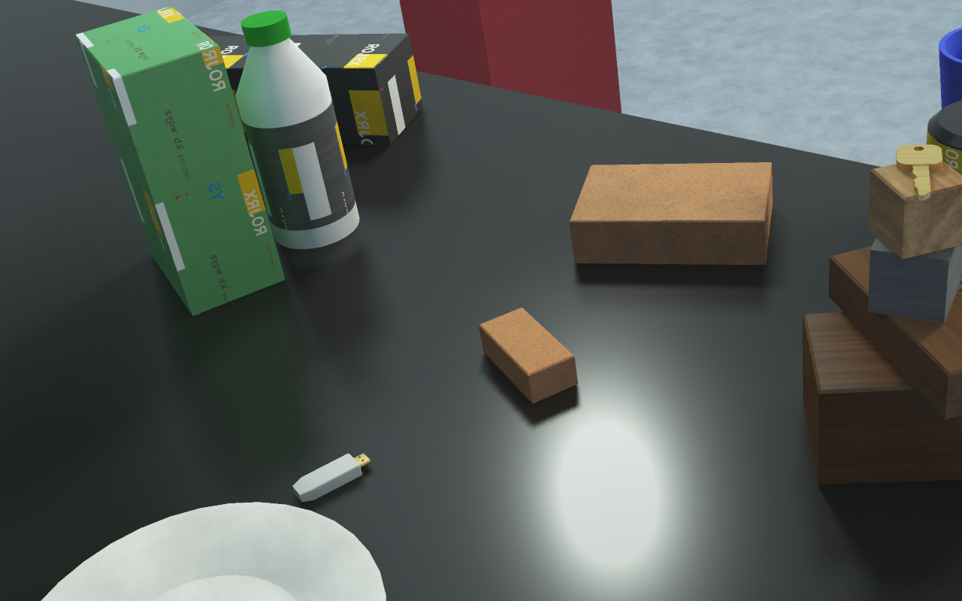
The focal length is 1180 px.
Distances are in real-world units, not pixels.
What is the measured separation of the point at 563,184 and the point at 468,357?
0.208 metres

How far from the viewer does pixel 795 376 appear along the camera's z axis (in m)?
0.624

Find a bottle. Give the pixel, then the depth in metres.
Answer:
(294, 137), 0.775 metres

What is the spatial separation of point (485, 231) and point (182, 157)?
20.7 centimetres

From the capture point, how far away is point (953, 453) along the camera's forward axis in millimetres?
534

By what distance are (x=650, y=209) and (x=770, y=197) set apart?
8.4cm

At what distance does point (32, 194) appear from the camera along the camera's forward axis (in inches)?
38.02

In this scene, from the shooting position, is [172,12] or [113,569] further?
[172,12]

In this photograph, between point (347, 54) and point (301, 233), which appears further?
point (347, 54)

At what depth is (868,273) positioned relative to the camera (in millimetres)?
550

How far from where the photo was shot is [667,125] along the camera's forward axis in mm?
898

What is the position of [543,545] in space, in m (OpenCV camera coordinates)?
(0.029, 0.113, 0.549)

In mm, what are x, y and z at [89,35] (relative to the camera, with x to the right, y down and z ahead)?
(-249, -168, 752)

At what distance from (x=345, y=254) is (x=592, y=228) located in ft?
0.584

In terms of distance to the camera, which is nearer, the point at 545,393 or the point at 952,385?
the point at 952,385

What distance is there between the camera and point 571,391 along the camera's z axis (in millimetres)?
642

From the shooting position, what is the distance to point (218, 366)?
714mm

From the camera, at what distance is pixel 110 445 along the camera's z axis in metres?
0.663
